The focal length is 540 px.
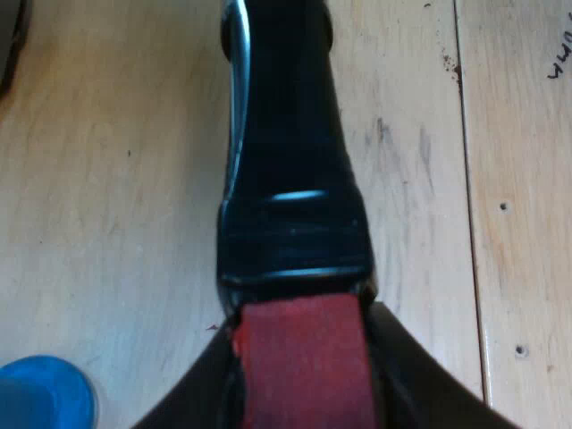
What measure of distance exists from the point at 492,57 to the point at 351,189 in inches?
9.36

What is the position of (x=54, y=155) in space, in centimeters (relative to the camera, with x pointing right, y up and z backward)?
(-12.4, 3.8, -28.5)

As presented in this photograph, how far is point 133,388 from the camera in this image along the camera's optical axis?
0.243 metres

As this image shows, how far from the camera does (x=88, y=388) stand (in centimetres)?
23.4

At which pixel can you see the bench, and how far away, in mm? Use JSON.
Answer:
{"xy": [116, 179], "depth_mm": 280}

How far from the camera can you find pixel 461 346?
0.246 metres

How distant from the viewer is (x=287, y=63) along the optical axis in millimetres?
123

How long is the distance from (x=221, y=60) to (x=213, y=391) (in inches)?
9.99

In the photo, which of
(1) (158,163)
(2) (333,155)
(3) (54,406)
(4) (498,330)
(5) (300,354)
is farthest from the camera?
(1) (158,163)

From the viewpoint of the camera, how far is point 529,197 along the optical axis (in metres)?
0.271

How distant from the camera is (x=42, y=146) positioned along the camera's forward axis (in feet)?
0.944

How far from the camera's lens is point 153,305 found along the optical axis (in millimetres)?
256

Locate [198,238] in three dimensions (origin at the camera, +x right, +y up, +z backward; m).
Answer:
(-0.047, -0.005, -0.268)

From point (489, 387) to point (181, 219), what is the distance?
0.535ft

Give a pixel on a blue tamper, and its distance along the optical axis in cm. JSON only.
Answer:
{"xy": [45, 393], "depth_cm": 22.0}

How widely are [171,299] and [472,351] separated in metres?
0.140

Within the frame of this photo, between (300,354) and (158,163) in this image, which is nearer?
(300,354)

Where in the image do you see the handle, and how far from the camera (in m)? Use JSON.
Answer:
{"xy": [290, 161], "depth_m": 0.106}

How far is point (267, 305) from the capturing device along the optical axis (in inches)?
3.52

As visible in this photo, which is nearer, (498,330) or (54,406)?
(54,406)
